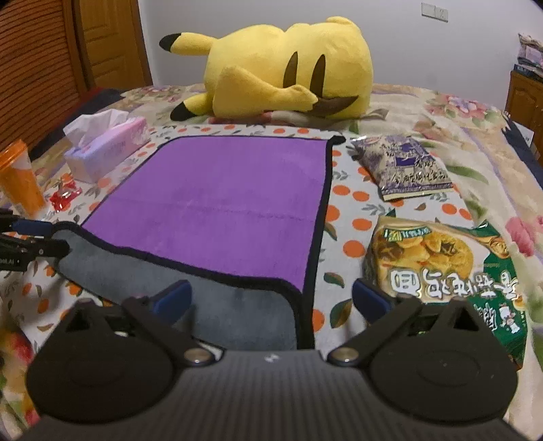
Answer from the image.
> Would you say the point at column 239, row 228 lies more than 60 cm from where the camera is? Write 1 for yes and 0 for no.
0
> Camera distance of the point at column 415, row 287? In cm, please.
14.1
> Tell me the depth offset from the point at column 62, row 233 to the point at column 364, row 140. In cm, please.
11.1
> distance camera the point at column 438, row 202
In cm, please.
26.5
> what's the real distance the point at column 356, row 273 to the point at column 62, row 233
In cm, please.
30.9
> How far back from the lens is the point at column 338, row 15? In cm, please.
104.9
